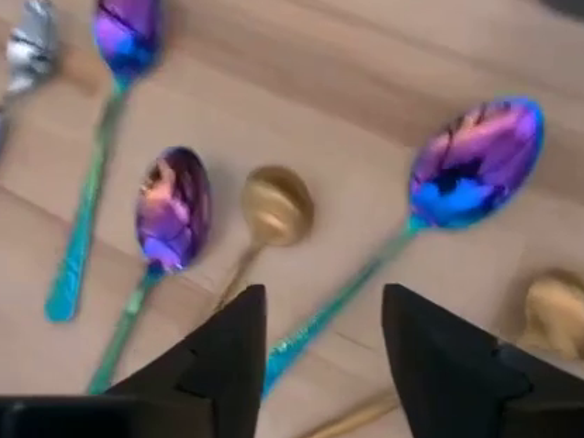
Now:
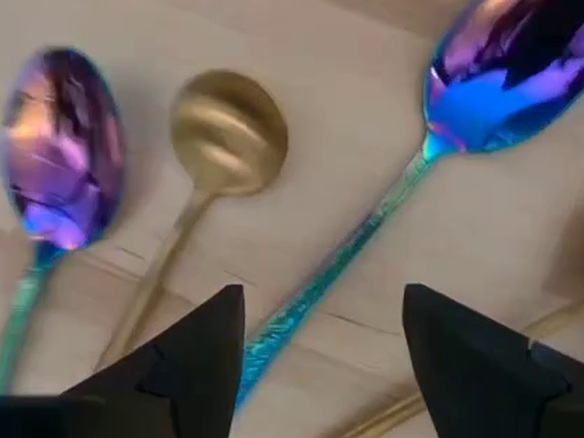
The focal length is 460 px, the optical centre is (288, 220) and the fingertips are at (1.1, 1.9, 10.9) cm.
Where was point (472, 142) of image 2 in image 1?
[439, 222]
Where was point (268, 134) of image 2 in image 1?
[301, 208]
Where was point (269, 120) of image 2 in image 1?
[302, 199]
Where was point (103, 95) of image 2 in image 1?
[203, 179]
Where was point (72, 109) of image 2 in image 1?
[183, 188]
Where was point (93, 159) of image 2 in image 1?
[191, 217]
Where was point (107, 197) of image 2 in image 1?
[197, 239]
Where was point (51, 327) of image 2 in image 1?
[148, 321]
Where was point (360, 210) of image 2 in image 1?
[361, 261]
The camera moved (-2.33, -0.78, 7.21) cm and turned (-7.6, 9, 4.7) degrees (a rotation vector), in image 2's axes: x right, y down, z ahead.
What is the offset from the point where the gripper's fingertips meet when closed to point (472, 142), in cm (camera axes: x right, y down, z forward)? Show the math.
In image 1: (439, 222)
Lens distortion: small
Corrected for the turn = (439, 222) rotated by (7.6, -9, -4.7) degrees = (361, 153)
Disparity in x = 361 − 472 = -111 px
Pixels from centre = 361 − 288 = 73 px
Depth = (focal length × move right − pixels from centre × move ahead) ÷ disparity = (460 × (-2.33) − 73 × 7.21) ÷ (-111) = (-1071.8 − 526.33) ÷ (-111) = -1598.13 ÷ (-111) = 14.4 cm
Right of the camera = (x − centre x) × depth ÷ focal length = (472 − 288) × 14.4 ÷ 460 = 5.8 cm
Down from the camera = (y − centre y) × depth ÷ focal length = (142 − 220) × 14.4 ÷ 460 = -2.4 cm
Offset = (right, down, depth) − fingertips = (5.8, -2.4, 14.4) − (1.1, 1.9, 10.9) = (4.7, -4.3, 3.5) cm
Between the fingers? no
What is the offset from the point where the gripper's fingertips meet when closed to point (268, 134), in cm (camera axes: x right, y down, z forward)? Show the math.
In image 1: (301, 208)
Lens distortion: small
Corrected for the turn = (301, 208) rotated by (7.6, -9, -4.7) degrees = (224, 148)
Disparity in x = 224 − 268 = -44 px
Pixels from centre = 224 − 288 = -64 px
Depth = (focal length × move right − pixels from centre × move ahead) ÷ disparity = (460 × (-2.33) − (-64) × 7.21) ÷ (-44) = (-1071.8 − (-461.44)) ÷ (-44) = -610.36 ÷ (-44) = 13.9 cm
Right of the camera = (x − centre x) × depth ÷ focal length = (268 − 288) × 13.9 ÷ 460 = -0.6 cm
Down from the camera = (y − centre y) × depth ÷ focal length = (134 − 220) × 13.9 ÷ 460 = -2.6 cm
Offset = (right, down, depth) − fingertips = (-0.6, -2.6, 13.9) − (1.1, 1.9, 10.9) = (-1.7, -4.5, 3.0) cm
Between the fingers? no
